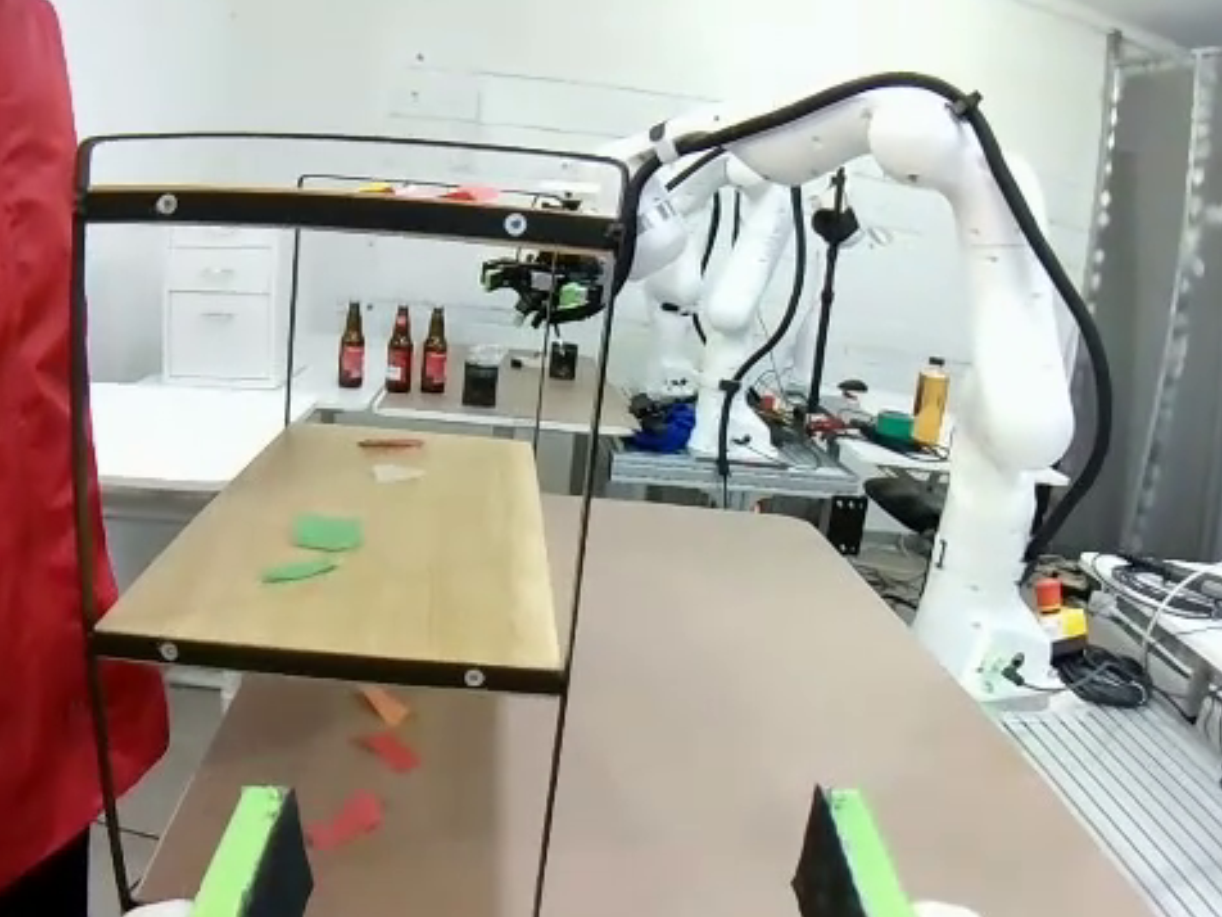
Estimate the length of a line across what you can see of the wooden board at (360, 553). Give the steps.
Real size ≈ 19.8 cm
Edge pixels: (175, 540), (549, 568)
Size in pixels = sqrt((549 - 175)^2 + (568 - 540)^2) = 375 px
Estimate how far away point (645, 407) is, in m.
2.312
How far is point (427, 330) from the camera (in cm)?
232.6
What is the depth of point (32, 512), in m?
0.562
